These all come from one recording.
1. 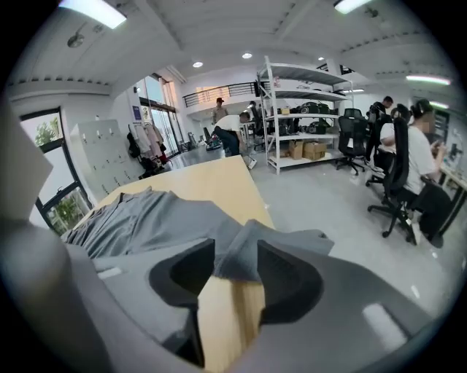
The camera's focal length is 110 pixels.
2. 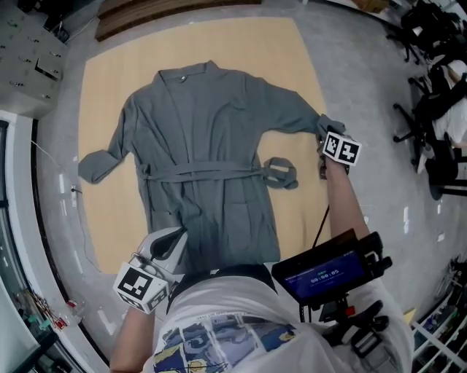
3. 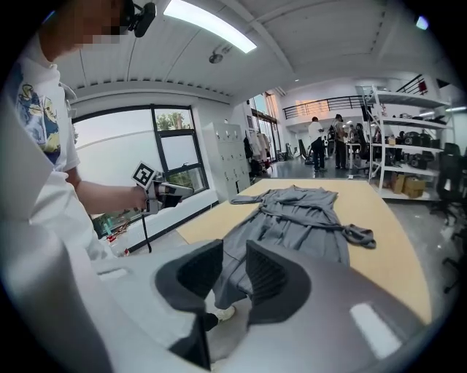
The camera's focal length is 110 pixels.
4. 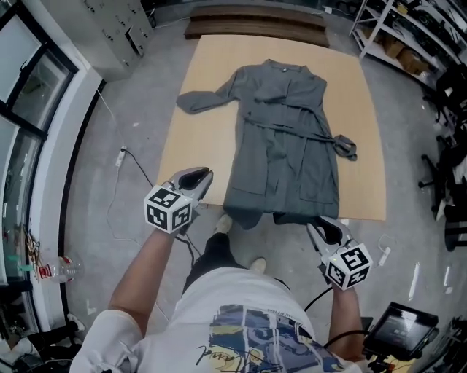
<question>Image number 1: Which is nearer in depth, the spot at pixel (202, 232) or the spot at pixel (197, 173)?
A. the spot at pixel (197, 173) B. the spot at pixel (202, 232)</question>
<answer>B</answer>
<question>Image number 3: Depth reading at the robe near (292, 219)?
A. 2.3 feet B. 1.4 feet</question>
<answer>B</answer>
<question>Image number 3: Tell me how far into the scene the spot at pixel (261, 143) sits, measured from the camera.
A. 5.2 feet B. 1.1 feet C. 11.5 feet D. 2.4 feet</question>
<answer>C</answer>
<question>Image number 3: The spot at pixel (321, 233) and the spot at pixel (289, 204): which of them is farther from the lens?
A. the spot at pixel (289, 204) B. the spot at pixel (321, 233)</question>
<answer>A</answer>
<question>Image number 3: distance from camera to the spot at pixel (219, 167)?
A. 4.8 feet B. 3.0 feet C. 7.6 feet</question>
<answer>C</answer>
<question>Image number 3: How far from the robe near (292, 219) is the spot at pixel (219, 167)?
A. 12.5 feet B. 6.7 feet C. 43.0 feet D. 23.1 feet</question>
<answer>B</answer>
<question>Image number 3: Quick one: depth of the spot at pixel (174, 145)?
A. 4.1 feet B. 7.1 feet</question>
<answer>B</answer>
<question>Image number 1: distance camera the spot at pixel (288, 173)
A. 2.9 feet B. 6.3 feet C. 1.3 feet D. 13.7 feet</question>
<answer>B</answer>
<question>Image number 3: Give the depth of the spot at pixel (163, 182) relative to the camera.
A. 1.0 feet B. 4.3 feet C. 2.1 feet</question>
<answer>A</answer>
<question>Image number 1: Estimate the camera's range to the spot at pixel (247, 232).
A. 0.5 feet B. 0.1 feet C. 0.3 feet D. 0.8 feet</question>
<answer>A</answer>
